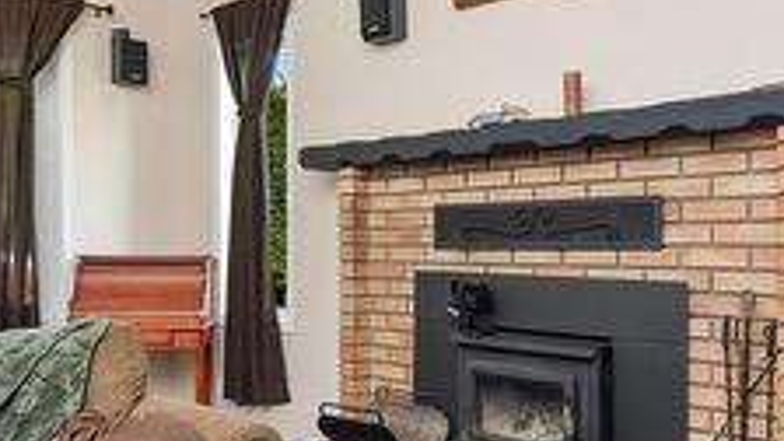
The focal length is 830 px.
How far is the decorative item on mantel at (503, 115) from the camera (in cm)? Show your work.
Opposite edges: (467, 121), (530, 111)
Actual span ~ 22.6 cm
Span in the image = sqrt((530 - 467)**2 + (121 - 111)**2) = 64 px
Depth = focal length * actual span / span in the image = 830 * 22.6 / 64 = 293.1 cm
